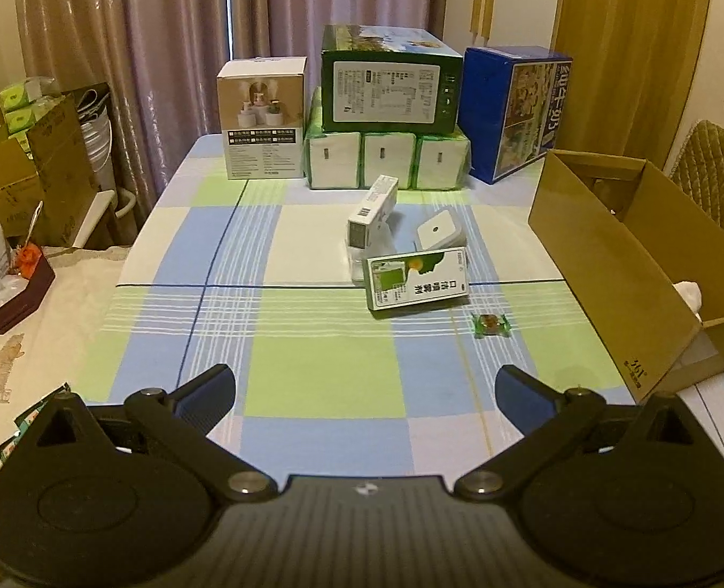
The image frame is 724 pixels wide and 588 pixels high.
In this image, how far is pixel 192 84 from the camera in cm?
133.1

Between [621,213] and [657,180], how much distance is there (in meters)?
0.100

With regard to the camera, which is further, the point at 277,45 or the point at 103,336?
the point at 277,45

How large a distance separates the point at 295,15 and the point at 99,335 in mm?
1358

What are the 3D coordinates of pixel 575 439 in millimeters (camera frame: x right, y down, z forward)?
(45, 32, 72)

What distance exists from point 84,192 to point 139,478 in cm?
144.5

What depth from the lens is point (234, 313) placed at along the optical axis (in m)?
0.433

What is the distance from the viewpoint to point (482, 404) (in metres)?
0.362

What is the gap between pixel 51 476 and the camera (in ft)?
0.164

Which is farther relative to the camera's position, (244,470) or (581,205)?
(581,205)

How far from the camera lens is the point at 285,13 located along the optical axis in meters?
1.193

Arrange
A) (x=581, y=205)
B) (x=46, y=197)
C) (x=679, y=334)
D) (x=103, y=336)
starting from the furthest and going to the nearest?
(x=46, y=197), (x=581, y=205), (x=103, y=336), (x=679, y=334)

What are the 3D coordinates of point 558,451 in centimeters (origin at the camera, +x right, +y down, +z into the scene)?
(3.9, 3.2, 6.8)

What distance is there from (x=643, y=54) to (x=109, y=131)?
1.776 meters

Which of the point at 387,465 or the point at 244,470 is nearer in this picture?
the point at 244,470

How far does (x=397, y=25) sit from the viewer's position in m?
1.294

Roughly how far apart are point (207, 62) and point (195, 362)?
1.388 meters

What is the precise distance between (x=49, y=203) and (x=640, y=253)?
1.311m

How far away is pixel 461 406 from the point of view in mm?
360

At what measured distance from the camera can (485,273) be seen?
495 mm

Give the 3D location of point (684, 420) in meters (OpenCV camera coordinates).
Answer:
(0.073, 0.030, 0.066)

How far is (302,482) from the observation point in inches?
2.46

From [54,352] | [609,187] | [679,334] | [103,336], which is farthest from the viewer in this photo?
[54,352]
